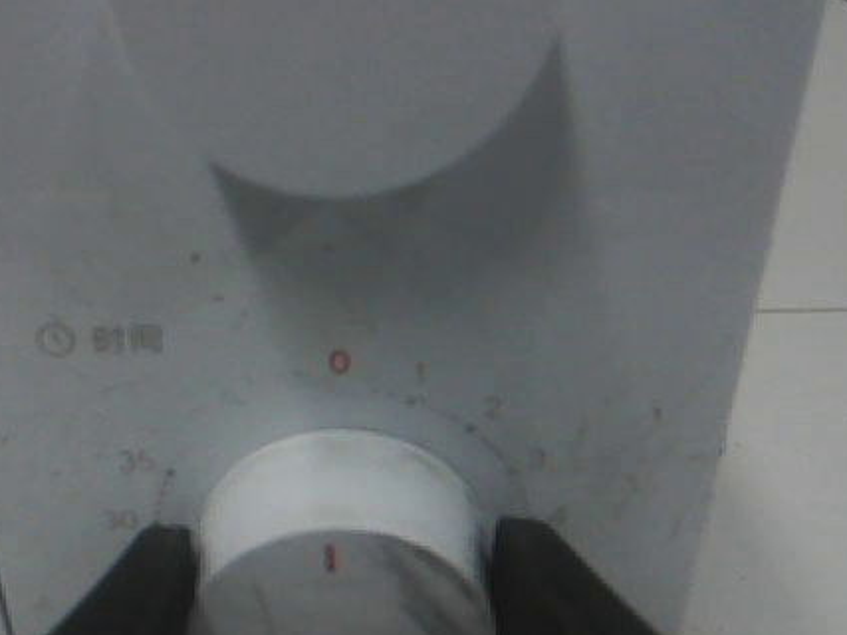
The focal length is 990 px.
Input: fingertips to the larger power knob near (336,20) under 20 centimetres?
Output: yes
